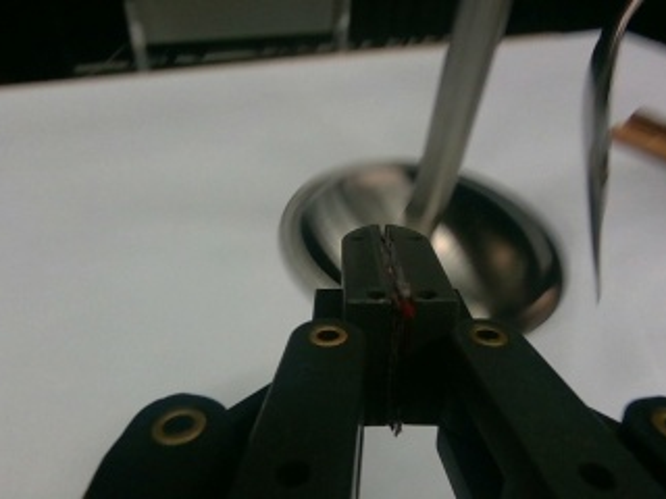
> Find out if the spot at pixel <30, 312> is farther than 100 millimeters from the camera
Yep.
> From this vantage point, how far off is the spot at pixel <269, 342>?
Roughly 17.9 centimeters.
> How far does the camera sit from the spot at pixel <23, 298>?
Roughly 18.5 centimeters.
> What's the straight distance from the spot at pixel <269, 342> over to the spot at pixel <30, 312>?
Roughly 9.7 centimeters.
